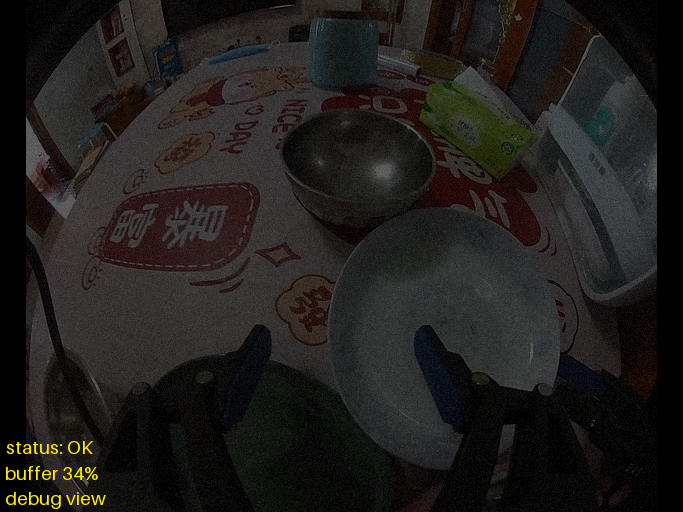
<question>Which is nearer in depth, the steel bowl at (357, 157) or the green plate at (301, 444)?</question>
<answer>green plate</answer>
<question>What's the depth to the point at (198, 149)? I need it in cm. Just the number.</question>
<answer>23.3</answer>
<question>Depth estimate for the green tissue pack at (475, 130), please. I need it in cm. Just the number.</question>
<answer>20.1</answer>
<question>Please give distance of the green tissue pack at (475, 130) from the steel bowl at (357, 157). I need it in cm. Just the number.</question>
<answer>14.8</answer>
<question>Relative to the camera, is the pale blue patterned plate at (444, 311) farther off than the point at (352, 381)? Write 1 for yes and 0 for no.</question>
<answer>1</answer>
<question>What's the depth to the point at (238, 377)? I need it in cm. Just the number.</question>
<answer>7.5</answer>
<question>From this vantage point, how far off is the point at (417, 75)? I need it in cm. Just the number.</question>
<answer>34.1</answer>
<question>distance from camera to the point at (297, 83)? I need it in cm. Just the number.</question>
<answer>31.1</answer>
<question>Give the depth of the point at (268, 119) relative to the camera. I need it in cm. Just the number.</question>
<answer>25.8</answer>
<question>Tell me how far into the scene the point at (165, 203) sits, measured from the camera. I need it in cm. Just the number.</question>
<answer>19.7</answer>
